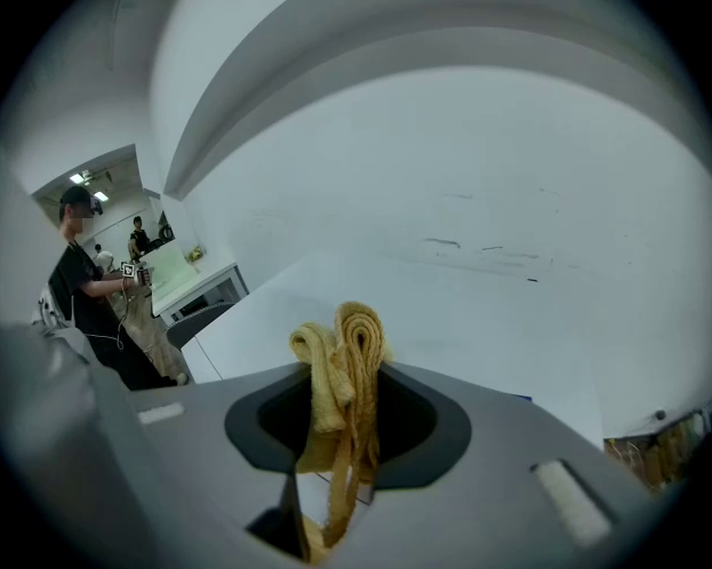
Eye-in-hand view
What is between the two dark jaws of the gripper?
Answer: A folded yellow cloth is between the jaws.
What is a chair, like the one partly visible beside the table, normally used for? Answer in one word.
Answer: Sitting
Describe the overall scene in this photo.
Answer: A wide-angle view from a gripper shows it in front of a white table and a white wall with a few dark scuff marks. On the left, a person in dark clothes and a cap stands holding a device, and more people are visible in the room behind.
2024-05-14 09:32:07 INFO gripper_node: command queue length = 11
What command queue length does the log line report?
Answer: The log line reports a command queue length of 11.
Out of the surface at column 245, row 230 and the bunched yellow cloth at column 343, row 339, which one is the farther away?
Answer: surface at column 245, row 230
